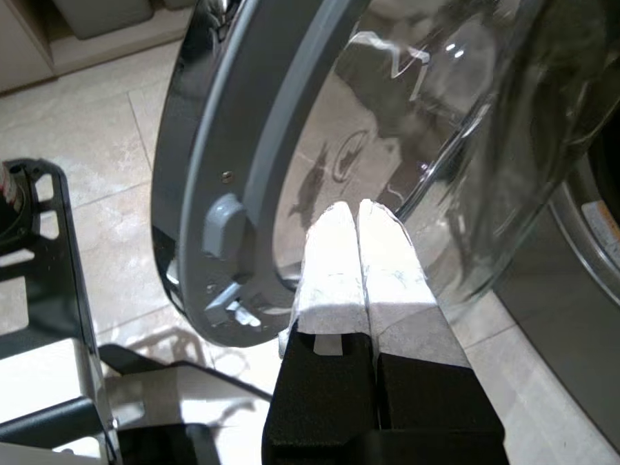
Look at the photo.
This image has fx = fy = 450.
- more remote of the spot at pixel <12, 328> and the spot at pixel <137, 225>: spot at pixel <137, 225>
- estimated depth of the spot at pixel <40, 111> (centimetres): 127.4
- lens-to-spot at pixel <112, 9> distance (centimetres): 125.6
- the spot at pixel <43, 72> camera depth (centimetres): 127.6
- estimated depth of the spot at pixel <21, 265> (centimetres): 44.5
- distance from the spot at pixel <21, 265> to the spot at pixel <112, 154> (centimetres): 79.9
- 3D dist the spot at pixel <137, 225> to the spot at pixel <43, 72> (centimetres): 58.7
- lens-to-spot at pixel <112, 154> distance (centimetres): 117.2
